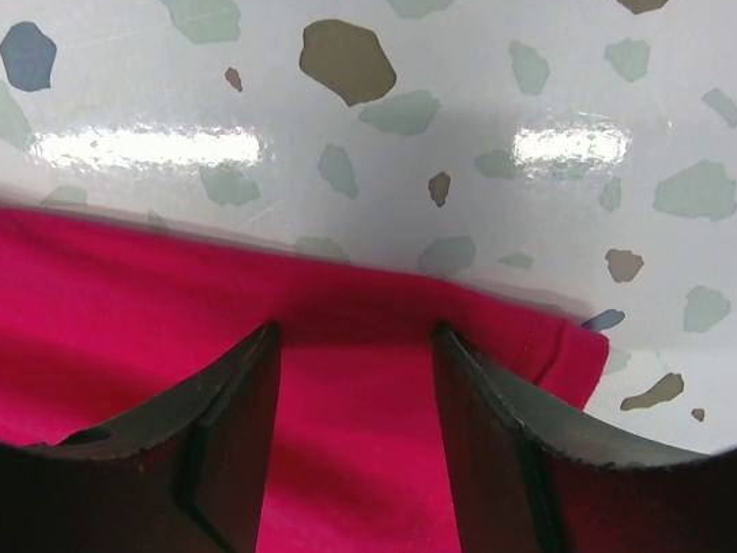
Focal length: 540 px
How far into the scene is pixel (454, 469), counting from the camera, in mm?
122 mm.
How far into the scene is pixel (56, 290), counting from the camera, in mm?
147 mm.
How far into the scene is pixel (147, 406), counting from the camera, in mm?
89 mm.
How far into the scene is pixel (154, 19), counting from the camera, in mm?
110 mm.
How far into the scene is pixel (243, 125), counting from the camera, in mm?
122 mm.
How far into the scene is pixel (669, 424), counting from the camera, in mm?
166 mm.
